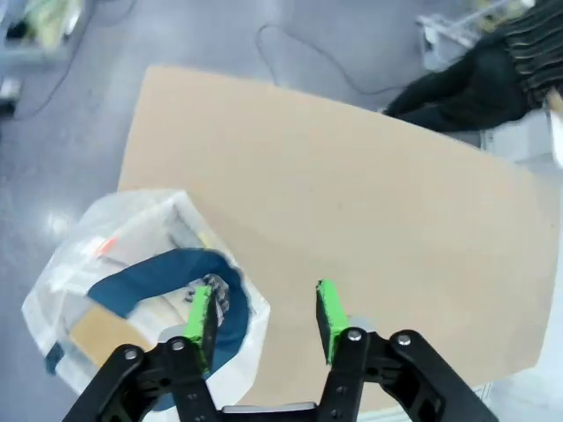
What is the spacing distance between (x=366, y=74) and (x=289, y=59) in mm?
430

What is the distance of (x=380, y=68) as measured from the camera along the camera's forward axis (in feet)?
5.385

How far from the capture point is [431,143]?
2.025 feet

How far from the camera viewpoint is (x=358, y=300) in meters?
0.554

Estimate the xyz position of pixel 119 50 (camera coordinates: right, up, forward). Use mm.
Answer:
(-833, 835, 1369)

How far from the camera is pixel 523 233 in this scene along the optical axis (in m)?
0.675

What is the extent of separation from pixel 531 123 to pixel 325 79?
122.5cm

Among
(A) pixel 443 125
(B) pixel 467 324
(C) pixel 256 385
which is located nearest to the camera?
(C) pixel 256 385

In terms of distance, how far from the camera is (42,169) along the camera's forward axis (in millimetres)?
1268

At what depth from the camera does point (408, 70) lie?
1683mm

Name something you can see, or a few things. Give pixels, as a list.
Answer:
- blue handle (171, 274)

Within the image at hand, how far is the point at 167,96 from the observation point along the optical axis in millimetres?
500

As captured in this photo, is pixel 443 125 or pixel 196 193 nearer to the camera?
pixel 196 193

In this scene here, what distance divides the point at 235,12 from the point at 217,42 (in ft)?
0.713

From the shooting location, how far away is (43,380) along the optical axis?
3.778 ft

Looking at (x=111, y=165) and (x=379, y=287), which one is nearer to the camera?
(x=379, y=287)

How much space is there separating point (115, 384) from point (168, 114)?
1.613 ft

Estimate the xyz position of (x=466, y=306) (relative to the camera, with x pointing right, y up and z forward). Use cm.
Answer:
(41.9, -21.2, 61.6)
